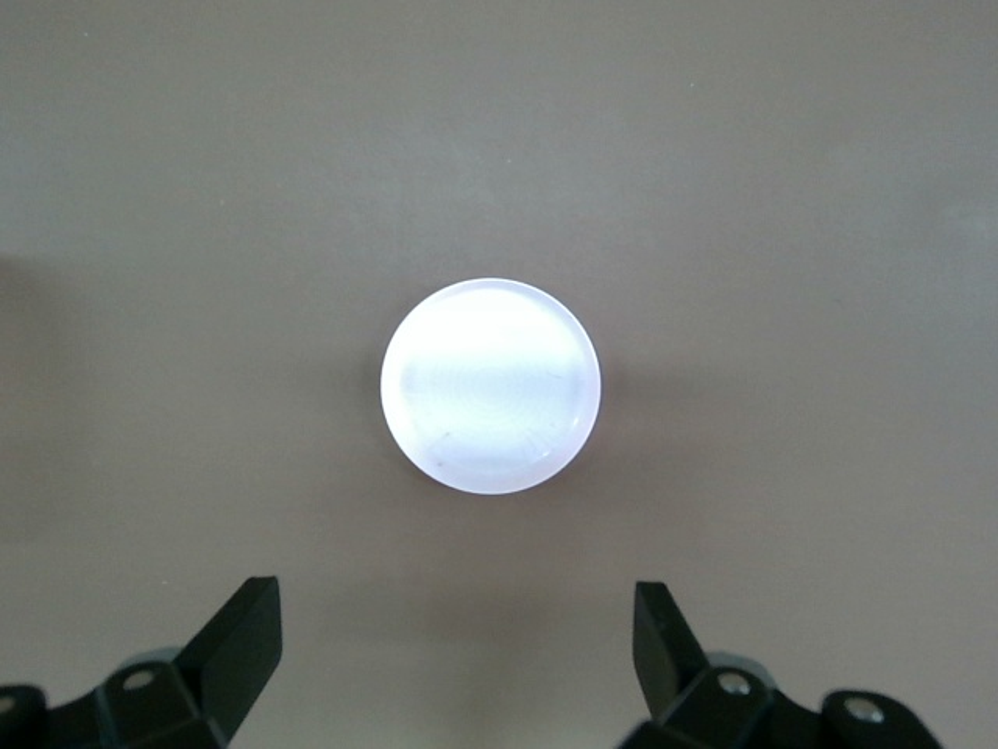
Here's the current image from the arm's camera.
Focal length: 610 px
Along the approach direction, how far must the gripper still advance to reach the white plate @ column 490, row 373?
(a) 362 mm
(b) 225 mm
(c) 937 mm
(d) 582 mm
(a) 362 mm
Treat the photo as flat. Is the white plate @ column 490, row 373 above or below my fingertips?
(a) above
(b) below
(a) above
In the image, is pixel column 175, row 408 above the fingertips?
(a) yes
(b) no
(a) yes
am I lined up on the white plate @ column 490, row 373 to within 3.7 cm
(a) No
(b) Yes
(b) Yes
